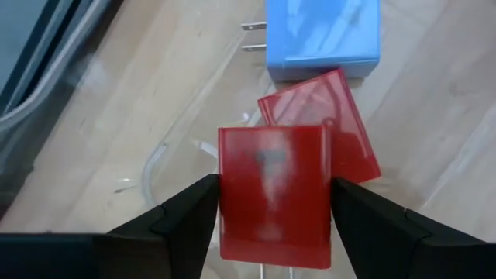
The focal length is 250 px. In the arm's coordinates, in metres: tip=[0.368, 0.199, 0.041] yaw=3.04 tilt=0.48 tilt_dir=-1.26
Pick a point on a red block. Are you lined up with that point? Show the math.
Red block: pixel (270, 193)
Where the gripper would land: (273, 185)
Error right in the image ≈ 0.000 m
Error up in the image ≈ -0.002 m
Image right, in the arm's axes = (cos(yaw), sin(yaw)) = (cos(3.04), sin(3.04)) = (-0.995, 0.101)
Image up, in the arm's axes = (-sin(yaw), cos(yaw)) = (-0.101, -0.995)
Move = error right * image right + error up * image up = 0.000 * (-0.995, 0.101) + (-0.002) * (-0.101, -0.995) = (0.000, 0.002) m
Goal = tip + move = (0.368, 0.199) + (0.000, 0.002) = (0.368, 0.201) m
Distance to move = sqrt(0.000^2 + 0.002^2) = 0.002 m
Lined up (within 0.02 m)? 0.002 < 0.02, so yes
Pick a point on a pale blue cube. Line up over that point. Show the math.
Pale blue cube: pixel (322, 35)
Where the gripper would land: (273, 185)
Error right in the image ≈ 0.024 m
Error up in the image ≈ 0.074 m
Image right, in the arm's axes = (cos(yaw), sin(yaw)) = (cos(3.04), sin(3.04)) = (-0.995, 0.101)
Image up, in the arm's axes = (-sin(yaw), cos(yaw)) = (-0.101, -0.995)
Move = error right * image right + error up * image up = 0.024 * (-0.995, 0.101) + 0.074 * (-0.101, -0.995) = (-0.031, -0.071) m
Goal = tip + move = (0.368, 0.199) + (-0.031, -0.071) = (0.337, 0.128) m
Distance to move = sqrt((-0.031)^2 + (-0.071)^2) = 0.077 m
Already lined up (within 0.02 m)? 0.077 >= 0.02, so no
